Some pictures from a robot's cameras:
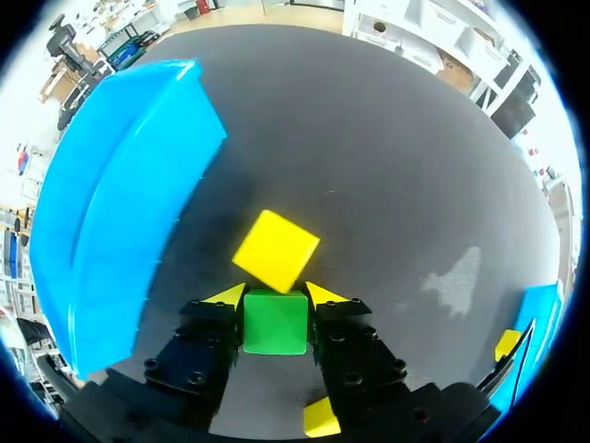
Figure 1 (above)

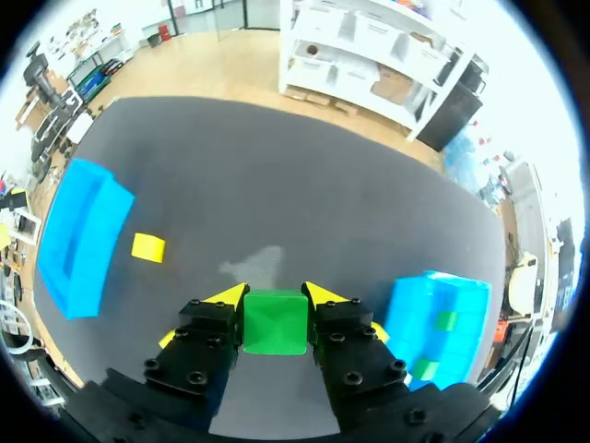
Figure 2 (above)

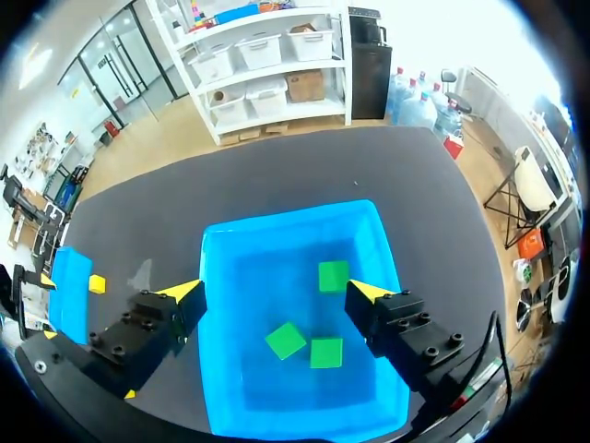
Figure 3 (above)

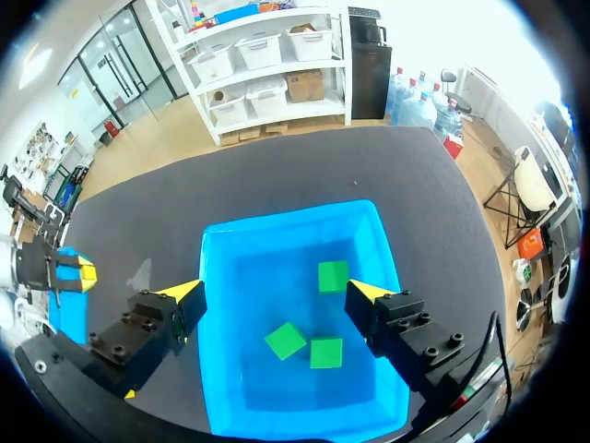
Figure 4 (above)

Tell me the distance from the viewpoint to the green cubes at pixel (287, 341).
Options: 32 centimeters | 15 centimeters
15 centimeters

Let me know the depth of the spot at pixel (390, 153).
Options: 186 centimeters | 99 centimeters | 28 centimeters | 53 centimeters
28 centimeters

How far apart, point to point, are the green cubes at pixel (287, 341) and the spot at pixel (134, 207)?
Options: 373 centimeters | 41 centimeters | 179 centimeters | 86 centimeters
41 centimeters

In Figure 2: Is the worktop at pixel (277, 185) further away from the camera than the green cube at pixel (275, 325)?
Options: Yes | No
Yes

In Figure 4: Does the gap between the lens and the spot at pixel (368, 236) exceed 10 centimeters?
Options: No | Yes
Yes

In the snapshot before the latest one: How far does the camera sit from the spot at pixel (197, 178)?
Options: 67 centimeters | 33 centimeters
33 centimeters

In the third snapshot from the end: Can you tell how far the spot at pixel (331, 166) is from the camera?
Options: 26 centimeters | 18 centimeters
26 centimeters

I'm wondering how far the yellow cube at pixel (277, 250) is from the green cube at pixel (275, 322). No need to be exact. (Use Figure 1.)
4 centimeters.

